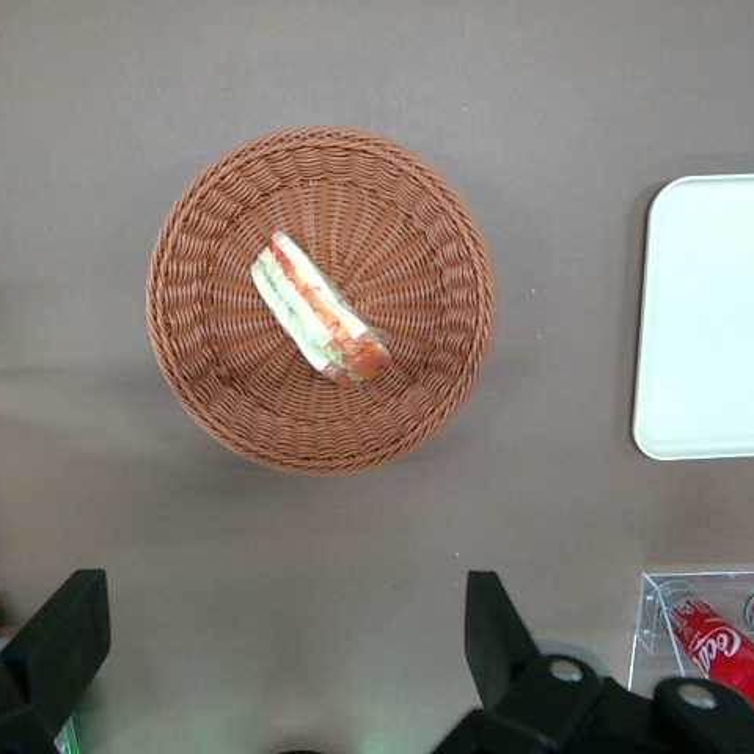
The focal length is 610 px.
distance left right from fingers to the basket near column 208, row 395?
10.2 centimeters left

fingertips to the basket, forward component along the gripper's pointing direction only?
about 38.7 centimeters

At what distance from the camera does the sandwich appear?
about 46.3 centimeters

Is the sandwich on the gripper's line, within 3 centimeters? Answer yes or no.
no

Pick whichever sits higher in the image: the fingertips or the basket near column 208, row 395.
the basket near column 208, row 395

